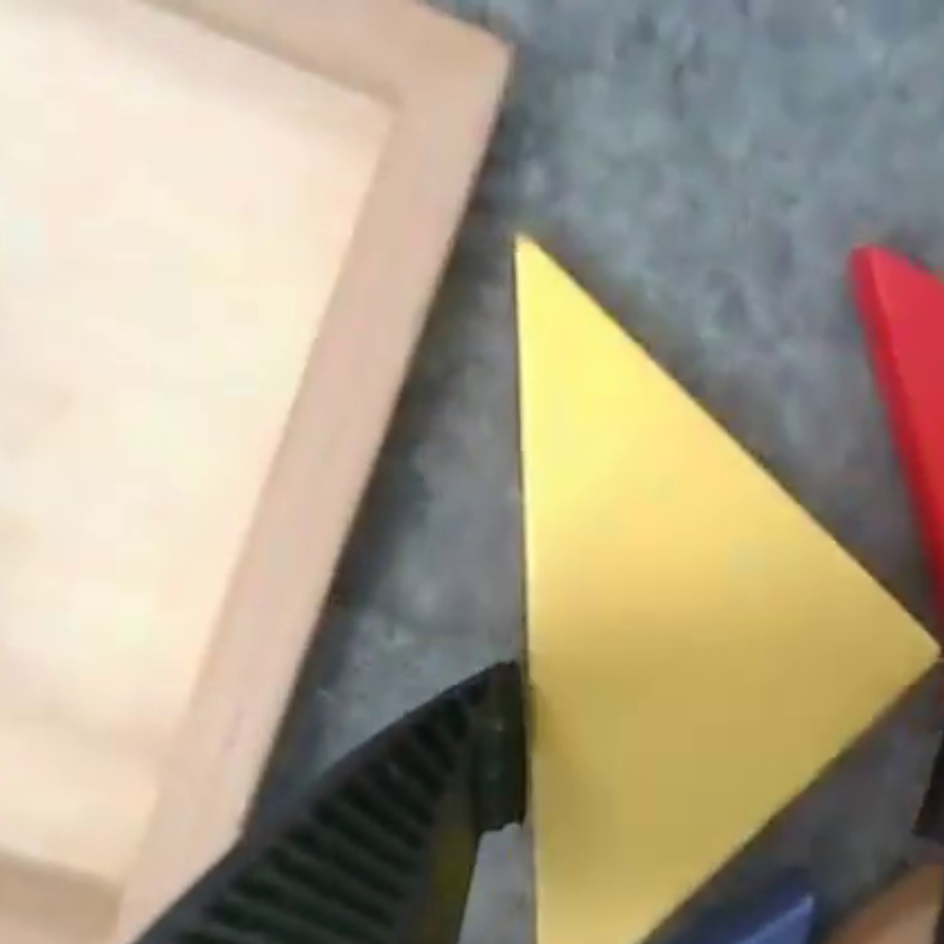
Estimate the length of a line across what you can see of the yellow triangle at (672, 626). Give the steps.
Actual size ≈ 4.6 cm
Endpoints: (529, 631), (914, 619)
Size in pixels = √((914 − 529)² + (631 − 619)²) = 385 px
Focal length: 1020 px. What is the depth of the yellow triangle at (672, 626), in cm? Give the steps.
Depth = focal length × actual size ÷ size in pixels = 1020 × 4.6 ÷ 385 = 12.2 cm
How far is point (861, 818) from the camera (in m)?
0.136
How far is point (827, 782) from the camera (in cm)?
13.5
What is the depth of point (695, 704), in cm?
12.0
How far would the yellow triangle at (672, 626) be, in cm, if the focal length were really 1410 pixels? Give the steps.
Depth = focal length × actual size ÷ size in pixels = 1410 × 4.6 ÷ 385 = 16.8 cm
